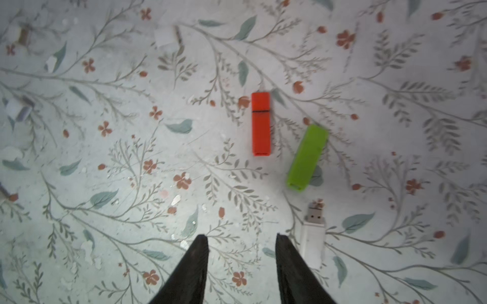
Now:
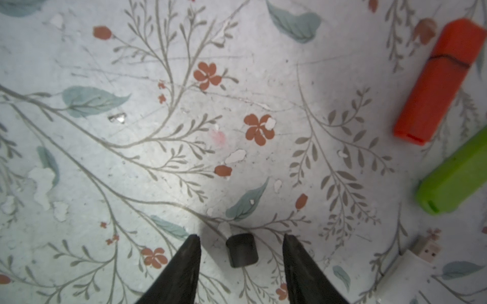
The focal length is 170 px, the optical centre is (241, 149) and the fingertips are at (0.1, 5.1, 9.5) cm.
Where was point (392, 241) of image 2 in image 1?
[293, 218]
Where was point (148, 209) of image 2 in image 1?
[140, 246]
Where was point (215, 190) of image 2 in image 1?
[171, 222]
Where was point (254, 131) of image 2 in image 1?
[180, 183]
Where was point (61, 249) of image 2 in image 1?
[101, 287]
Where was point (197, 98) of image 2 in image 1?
[148, 178]
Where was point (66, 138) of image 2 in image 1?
[94, 221]
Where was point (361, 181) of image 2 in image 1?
[251, 187]
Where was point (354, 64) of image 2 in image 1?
[216, 131]
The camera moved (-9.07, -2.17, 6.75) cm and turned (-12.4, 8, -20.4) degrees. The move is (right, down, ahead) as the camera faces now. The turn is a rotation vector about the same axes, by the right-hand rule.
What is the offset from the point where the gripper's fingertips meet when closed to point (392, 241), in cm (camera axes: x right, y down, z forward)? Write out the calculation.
Match in image 1: (293, 218)
Lens distortion: small
With the camera's turn undone = (293, 218) rotated by (12.4, -8, 20.4) degrees = (247, 186)
Shift in x = 247 - 392 = -145 px
Pixels from centre = 247 - 241 = 6 px
Depth = (focal length * move right - pixels from centre * move ahead) / shift = (170 * (-9.07) - 6 * 6.75) / (-145) = (-1541.9 - 40.5) / (-145) = -1582.4 / (-145) = 10.9 cm
Right of the camera ~ 9.7 cm
Down from the camera ~ 5.6 cm
From the fingertips = (right, down, depth) - fingertips = (9.7, 5.6, 10.9) - (0.1, 5.1, 9.5) = (9.6, 0.5, 1.4) cm
Between the fingers? no
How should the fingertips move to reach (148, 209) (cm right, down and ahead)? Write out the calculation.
Match in image 1: (140, 246)
Lens distortion: small
With the camera's turn undone = (140, 246) rotated by (12.4, -8, 20.4) degrees = (91, 165)
Shift in x = 91 - 148 = -57 px
Pixels from centre = 91 - 241 = -150 px
Depth = (focal length * move right - pixels from centre * move ahead) / shift = (170 * (-9.07) - (-150) * 6.75) / (-57) = (-1541.9 - (-1012.5)) / (-57) = -529.4 / (-57) = 9.3 cm
Right of the camera ~ -5.1 cm
Down from the camera ~ 3.1 cm
From the fingertips = (right, down, depth) - fingertips = (-5.1, 3.1, 9.3) - (0.1, 5.1, 9.5) = (-5.2, -2.0, -0.2) cm
Between the fingers? no
